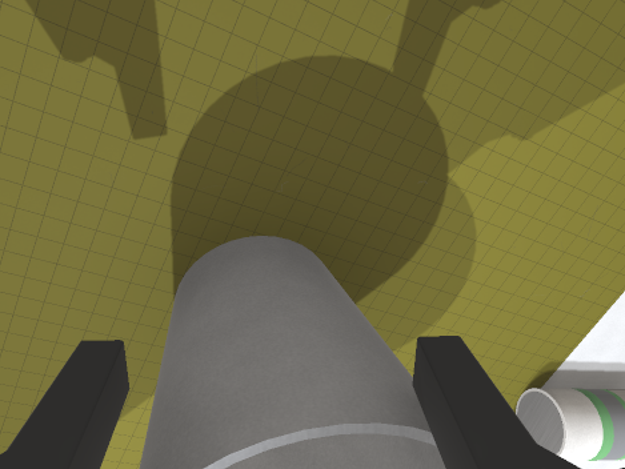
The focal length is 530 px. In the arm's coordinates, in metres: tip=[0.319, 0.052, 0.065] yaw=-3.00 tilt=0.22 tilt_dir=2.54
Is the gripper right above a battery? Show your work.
Battery: pixel (596, 423)
Going straight down, the gripper lands at: (233, 208)
Gap right in the image: about 0.159 m
Gap up in the image: about -0.115 m
Image right, in the arm's axes = (cos(yaw), sin(yaw)) = (cos(-3.00), sin(-3.00)) = (-0.990, -0.141)
Image up, in the arm's axes = (-sin(yaw), cos(yaw)) = (0.141, -0.990)
Move = gap right * image right + gap up * image up = 0.159 * (-0.990, -0.141) + (-0.115) * (0.141, -0.990) = (-0.174, 0.091) m
Goal = tip + move = (0.319, 0.052) + (-0.174, 0.091) = (0.145, 0.143) m
Length of the move = sqrt((-0.174)^2 + 0.091^2) = 0.196 m
Lined up (within 0.02 m)? 0.196 >= 0.02, so no
